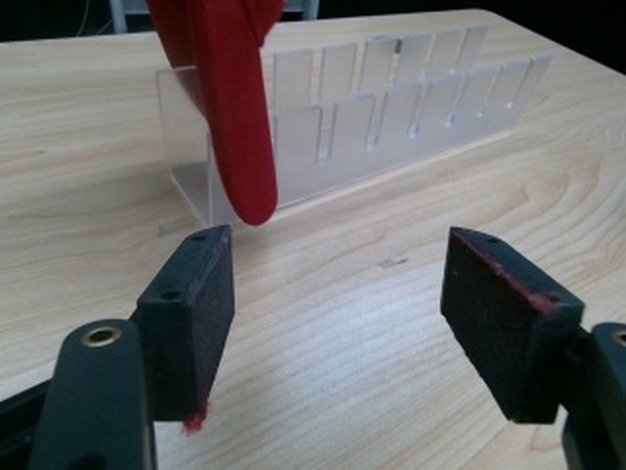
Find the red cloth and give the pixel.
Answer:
(227, 108)

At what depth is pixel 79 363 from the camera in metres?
0.06

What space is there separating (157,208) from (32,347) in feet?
0.33

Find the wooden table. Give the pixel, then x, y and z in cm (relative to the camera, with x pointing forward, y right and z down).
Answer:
(10, 177), at (24.8, -18.2, -3.5)

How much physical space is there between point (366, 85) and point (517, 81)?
118mm

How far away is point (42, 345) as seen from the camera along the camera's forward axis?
17.9cm

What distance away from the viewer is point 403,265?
0.25m

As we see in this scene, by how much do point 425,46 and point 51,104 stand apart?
0.29 m

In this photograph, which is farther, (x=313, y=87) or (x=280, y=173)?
(x=313, y=87)

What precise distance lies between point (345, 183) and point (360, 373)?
13.2cm

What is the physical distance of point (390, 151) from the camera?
0.954 ft

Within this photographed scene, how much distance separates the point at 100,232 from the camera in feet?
0.75

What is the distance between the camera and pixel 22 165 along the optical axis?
0.26 metres

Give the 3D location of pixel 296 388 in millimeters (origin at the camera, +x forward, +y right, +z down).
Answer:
(184, -7, 67)

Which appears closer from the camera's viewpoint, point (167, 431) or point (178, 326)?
point (178, 326)

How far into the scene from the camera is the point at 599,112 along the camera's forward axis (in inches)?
17.21

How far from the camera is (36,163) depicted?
25.9 cm

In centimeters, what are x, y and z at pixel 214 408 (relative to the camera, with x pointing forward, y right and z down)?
(17.3, -4.1, 7.2)

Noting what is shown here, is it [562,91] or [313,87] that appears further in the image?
[562,91]

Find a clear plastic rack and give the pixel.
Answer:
[374,108]
